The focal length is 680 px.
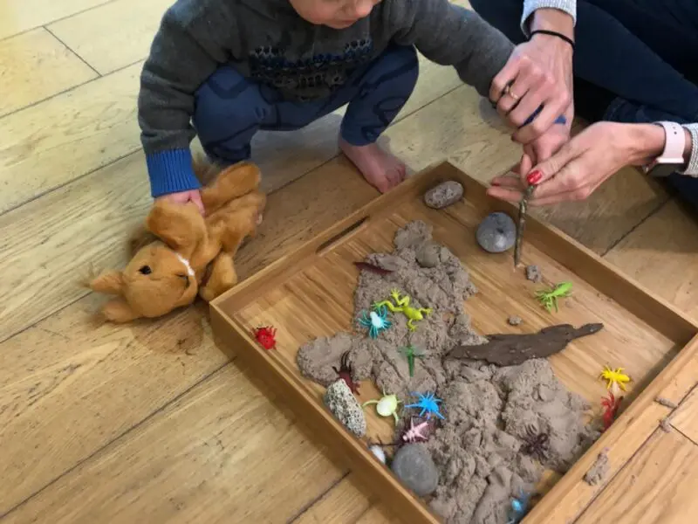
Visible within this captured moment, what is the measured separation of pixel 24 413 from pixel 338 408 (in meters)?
0.40

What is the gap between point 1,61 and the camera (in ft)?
4.44

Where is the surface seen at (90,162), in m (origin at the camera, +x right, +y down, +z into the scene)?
(-0.45, -0.17, 1.17)

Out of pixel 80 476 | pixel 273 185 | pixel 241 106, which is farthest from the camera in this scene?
pixel 273 185

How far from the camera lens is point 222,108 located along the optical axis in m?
0.96

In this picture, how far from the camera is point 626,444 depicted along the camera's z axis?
873mm

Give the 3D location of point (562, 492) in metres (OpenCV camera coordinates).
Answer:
(0.24, 0.26, 0.77)

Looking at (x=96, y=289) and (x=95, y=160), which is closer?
(x=96, y=289)

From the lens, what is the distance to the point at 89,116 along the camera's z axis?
1250mm

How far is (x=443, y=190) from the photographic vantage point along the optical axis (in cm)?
109

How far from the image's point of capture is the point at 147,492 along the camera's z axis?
81 cm

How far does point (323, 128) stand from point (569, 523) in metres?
0.79

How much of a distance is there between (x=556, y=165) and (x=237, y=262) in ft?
1.59

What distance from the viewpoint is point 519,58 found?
0.96 m

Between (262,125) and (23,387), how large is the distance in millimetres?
509

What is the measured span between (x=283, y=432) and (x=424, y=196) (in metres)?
0.45

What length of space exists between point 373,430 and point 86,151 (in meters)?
0.72

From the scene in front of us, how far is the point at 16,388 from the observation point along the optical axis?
0.89 meters

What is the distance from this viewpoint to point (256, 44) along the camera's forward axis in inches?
35.7

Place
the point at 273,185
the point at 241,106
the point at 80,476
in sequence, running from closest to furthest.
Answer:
1. the point at 80,476
2. the point at 241,106
3. the point at 273,185

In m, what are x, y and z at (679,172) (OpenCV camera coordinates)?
(0.48, -0.13, 0.98)

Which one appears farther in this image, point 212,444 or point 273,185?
point 273,185

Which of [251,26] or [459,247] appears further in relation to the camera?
[459,247]
